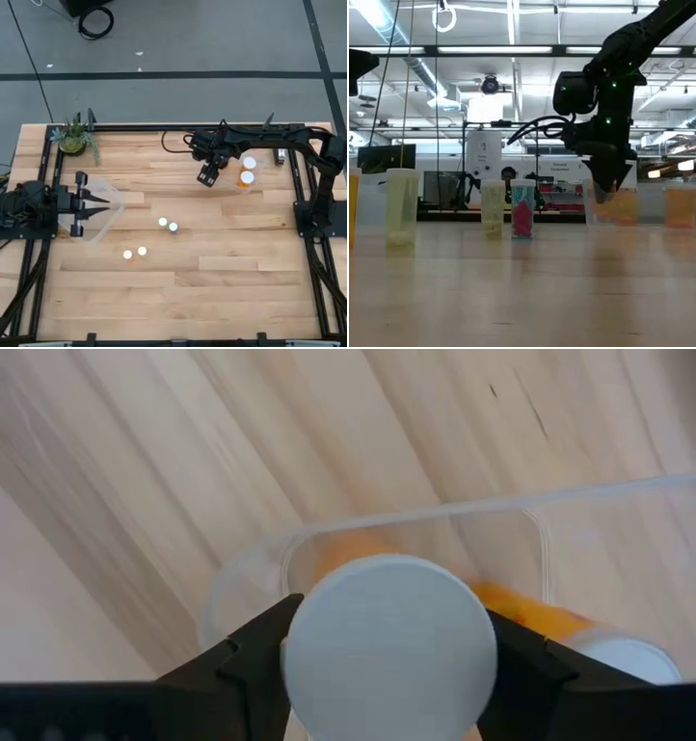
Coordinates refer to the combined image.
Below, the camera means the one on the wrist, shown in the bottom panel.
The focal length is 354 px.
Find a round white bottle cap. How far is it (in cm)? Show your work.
Pixel: (388, 646)
Edges: (283, 648), (497, 648)
Size in the image = 497 - 283 = 214 px
Real size ~ 4.5 cm
Depth = focal length * real size / size in the image = 354 * 4.5 / 214 = 7.4 cm
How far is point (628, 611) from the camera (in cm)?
17.6
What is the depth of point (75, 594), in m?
0.145
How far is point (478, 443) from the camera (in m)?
0.153
